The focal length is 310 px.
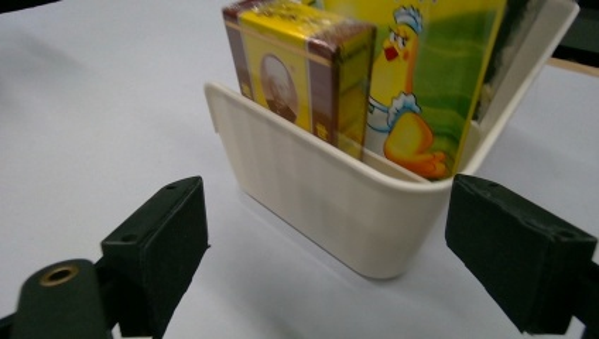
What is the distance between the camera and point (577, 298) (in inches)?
2.47

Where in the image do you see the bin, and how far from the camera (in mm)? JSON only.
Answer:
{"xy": [318, 191], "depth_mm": 137}

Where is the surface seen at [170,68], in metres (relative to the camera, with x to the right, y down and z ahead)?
(-0.147, -0.116, 0.350)

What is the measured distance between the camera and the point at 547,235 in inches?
2.41

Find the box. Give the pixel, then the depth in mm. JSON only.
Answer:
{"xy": [304, 64], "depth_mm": 108}

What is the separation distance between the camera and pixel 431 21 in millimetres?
113

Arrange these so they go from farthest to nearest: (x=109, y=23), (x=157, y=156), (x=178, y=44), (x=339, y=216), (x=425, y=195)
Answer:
(x=109, y=23), (x=178, y=44), (x=157, y=156), (x=339, y=216), (x=425, y=195)

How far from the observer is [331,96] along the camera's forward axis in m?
0.11

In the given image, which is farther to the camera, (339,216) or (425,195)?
(339,216)

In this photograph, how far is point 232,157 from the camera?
0.19 meters

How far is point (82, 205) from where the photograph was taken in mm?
213

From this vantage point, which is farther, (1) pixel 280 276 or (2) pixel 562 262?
(1) pixel 280 276

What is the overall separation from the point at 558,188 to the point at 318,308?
19.5cm

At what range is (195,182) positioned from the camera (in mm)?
88

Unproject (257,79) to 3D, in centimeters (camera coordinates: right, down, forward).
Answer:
(-1.7, -3.8, 13.0)

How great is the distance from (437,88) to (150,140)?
0.750ft

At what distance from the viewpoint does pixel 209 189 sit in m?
0.22

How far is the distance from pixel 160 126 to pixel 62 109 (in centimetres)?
10.8

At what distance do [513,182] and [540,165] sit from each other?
1.31 inches
